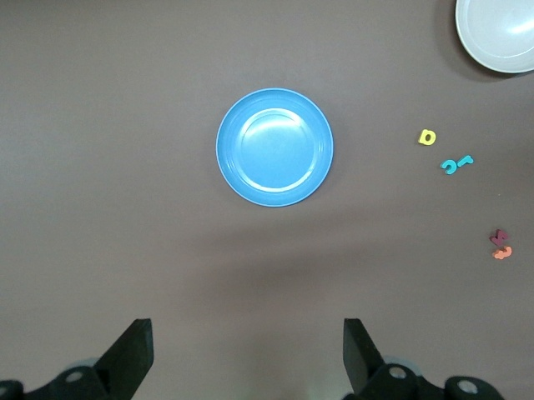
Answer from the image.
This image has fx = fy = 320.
### If you want to line up with the blue plate at pixel (x=275, y=142), is it a left or a right move?
right

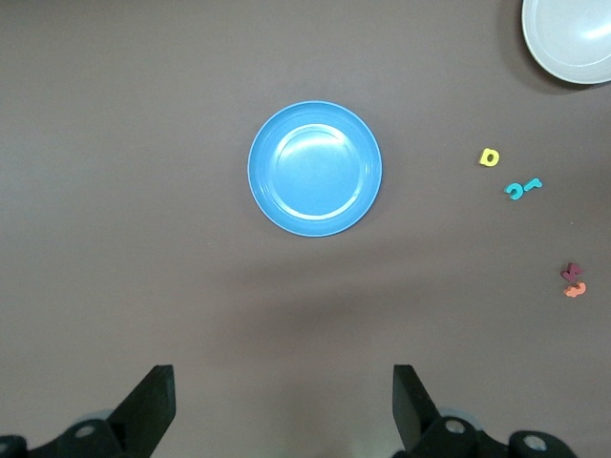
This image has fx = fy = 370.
### If you want to line up with the blue plate at pixel (x=315, y=161), is it a left or a right move?
right

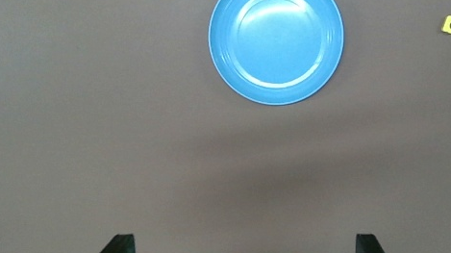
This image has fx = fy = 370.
### If you want to line up with the blue plate at pixel (x=277, y=30), is it a left or a right move?
right

